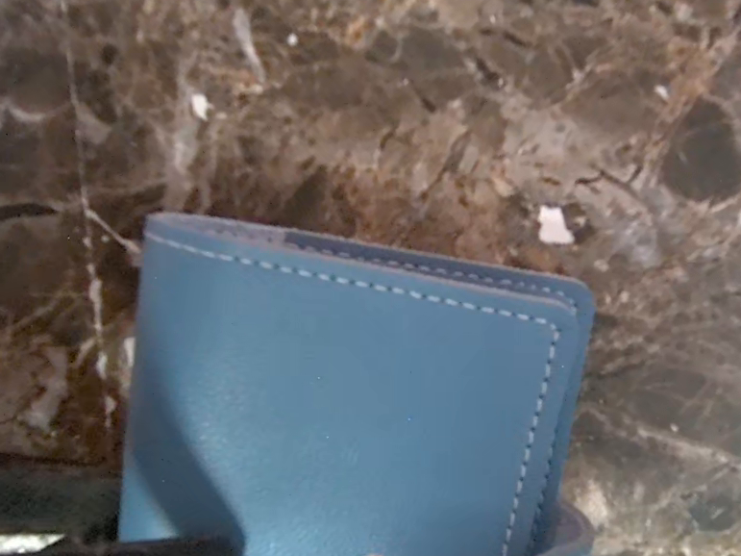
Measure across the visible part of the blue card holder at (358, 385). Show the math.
True span ~ 8.2 cm
Edges: (121, 513), (591, 543)
Span in the image = sqrt((591 - 121)**2 + (543 - 513)**2) = 471 px
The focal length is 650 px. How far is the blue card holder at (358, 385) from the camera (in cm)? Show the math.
Distance = focal length * true span / span in the image = 650 * 8.2 / 471 = 11.3 cm
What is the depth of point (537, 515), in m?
0.115
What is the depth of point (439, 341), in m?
0.107
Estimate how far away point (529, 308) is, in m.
0.107
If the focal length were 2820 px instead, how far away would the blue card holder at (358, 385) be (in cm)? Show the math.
Distance = focal length * true span / span in the image = 2820 * 8.2 / 471 = 49.1 cm
